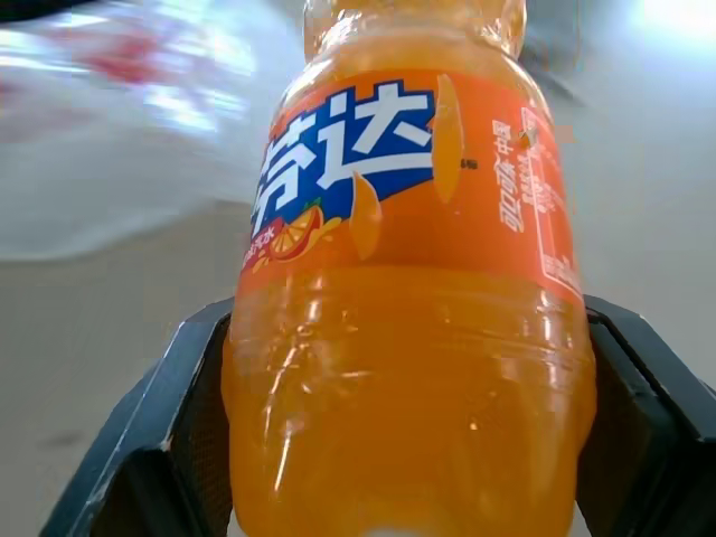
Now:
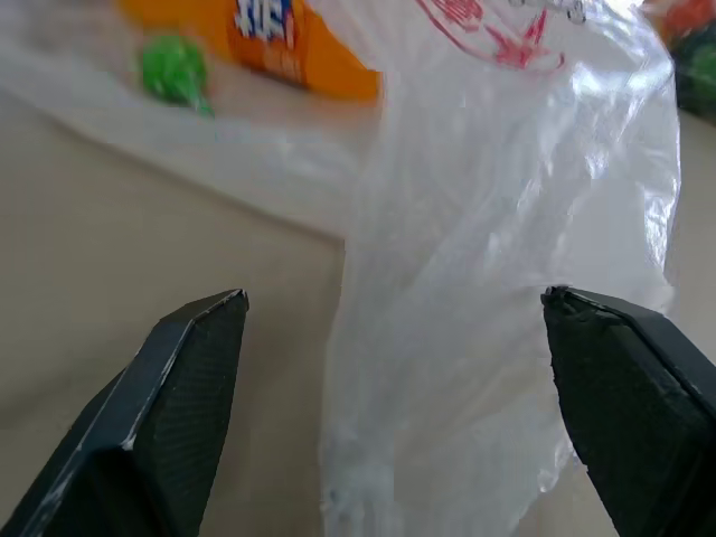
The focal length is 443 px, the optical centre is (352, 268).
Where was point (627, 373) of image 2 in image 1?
on the gripper
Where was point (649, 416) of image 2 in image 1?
on the gripper
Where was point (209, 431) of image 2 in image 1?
on the gripper
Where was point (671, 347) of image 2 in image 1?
on the gripper
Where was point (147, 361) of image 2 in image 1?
on the gripper
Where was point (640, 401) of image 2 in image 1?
on the gripper
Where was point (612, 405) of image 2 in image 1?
on the gripper
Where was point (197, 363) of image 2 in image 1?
on the gripper
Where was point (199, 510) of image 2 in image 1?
on the gripper
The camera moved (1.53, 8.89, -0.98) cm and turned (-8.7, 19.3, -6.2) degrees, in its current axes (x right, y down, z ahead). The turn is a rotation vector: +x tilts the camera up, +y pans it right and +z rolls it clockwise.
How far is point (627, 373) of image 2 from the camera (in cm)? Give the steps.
In image 1: it moves with the camera, so can't triangulate
Estimated depth ≈ 6.9 cm
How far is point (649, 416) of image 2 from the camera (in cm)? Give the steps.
In image 1: it moves with the camera, so can't triangulate
Estimated depth ≈ 6.4 cm
